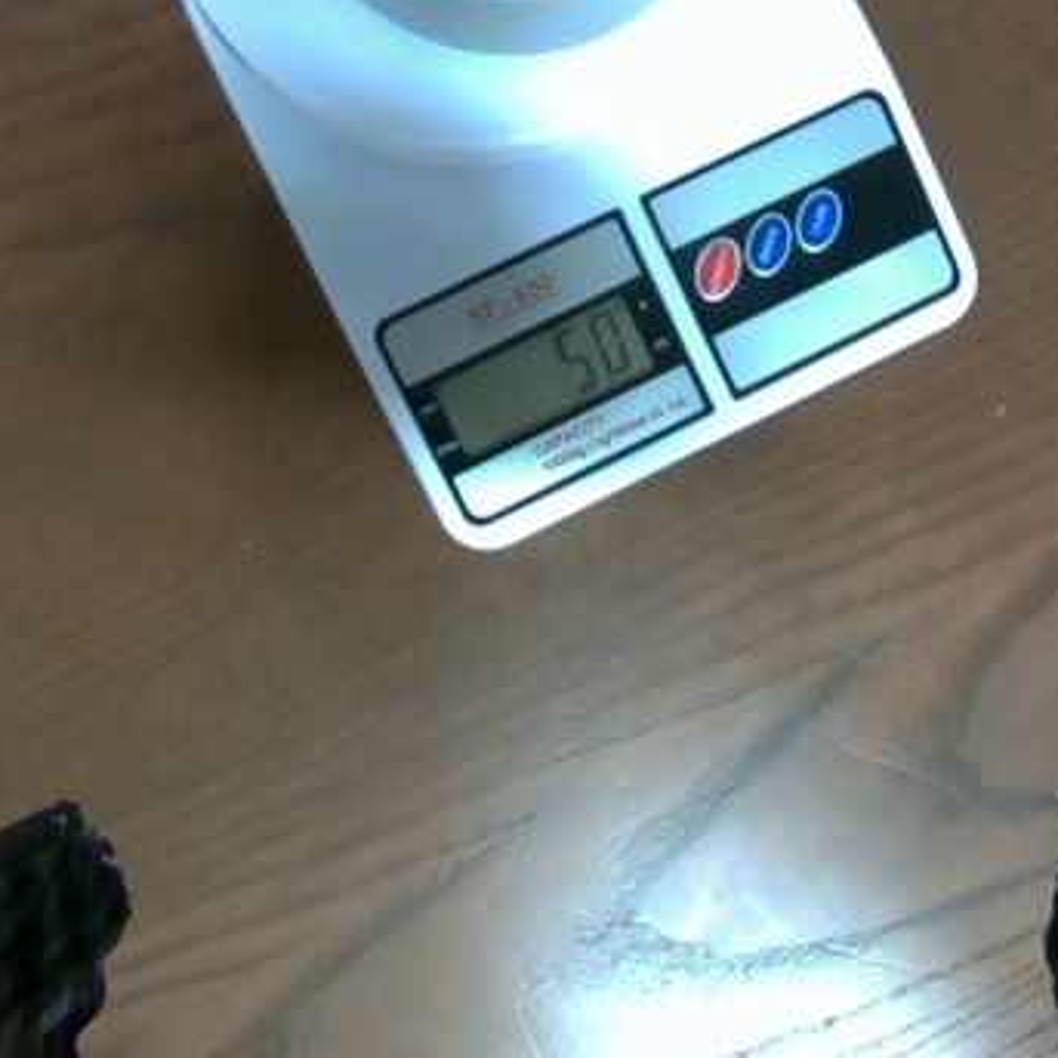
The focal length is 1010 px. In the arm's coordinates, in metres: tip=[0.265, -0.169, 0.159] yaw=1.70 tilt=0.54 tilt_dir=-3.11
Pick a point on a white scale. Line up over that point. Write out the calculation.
White scale: pixel (603, 171)
Going straight down, the gripper lands at: (548, 708)
Gap right in the image ≈ 0.010 m
Gap up in the image ≈ 0.133 m
Image right, in the arm's axes = (cos(yaw), sin(yaw)) = (cos(1.70), sin(1.70)) = (-0.129, 0.992)
Image up, in the arm's axes = (-sin(yaw), cos(yaw)) = (-0.992, -0.129)
Move = gap right · image right + gap up · image up = 0.010 · (-0.129, 0.992) + 0.133 · (-0.992, -0.129) = (-0.133, -0.007) m
Target = tip + move = (0.265, -0.169) + (-0.133, -0.007) = (0.132, -0.176) m
Length of the move = √((-0.133)² + (-0.007)²) = 0.133 m
Lined up before the move (within 0.02 m)? 0.133 ≥ 0.02, so no
